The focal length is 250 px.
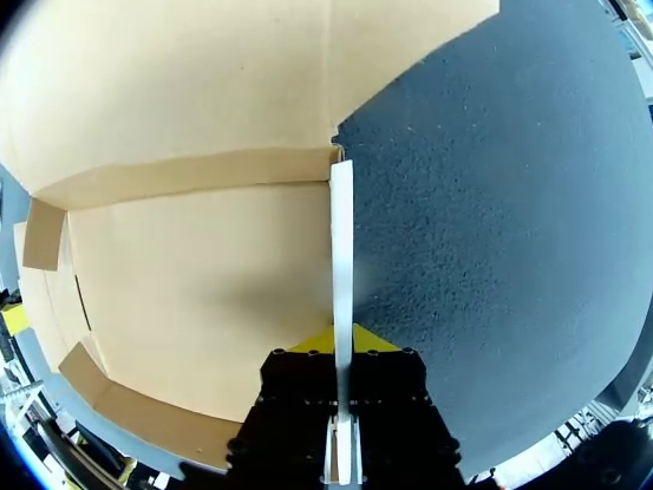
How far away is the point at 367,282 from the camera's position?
105 mm

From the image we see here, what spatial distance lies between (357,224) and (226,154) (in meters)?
0.066

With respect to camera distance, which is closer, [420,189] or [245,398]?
[420,189]

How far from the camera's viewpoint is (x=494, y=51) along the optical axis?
0.082 m

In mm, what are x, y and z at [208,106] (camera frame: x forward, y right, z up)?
(95, -57, 64)

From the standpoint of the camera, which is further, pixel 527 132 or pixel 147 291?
pixel 147 291

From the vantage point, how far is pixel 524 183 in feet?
0.309

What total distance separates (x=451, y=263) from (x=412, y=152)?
0.052 m

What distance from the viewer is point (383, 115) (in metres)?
0.093

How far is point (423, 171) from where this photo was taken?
0.096m

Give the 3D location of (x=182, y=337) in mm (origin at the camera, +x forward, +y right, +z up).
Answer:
(116, -82, -51)

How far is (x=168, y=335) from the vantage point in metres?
0.117

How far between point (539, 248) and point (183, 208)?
0.184m

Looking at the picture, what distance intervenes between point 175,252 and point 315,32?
12.6 centimetres

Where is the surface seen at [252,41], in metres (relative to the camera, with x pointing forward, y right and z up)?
(0.088, -0.039, 0.099)

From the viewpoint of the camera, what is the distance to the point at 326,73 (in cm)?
9.1

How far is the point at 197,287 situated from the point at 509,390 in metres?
0.205

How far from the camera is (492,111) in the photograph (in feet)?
0.293

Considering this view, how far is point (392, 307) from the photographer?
0.350ft
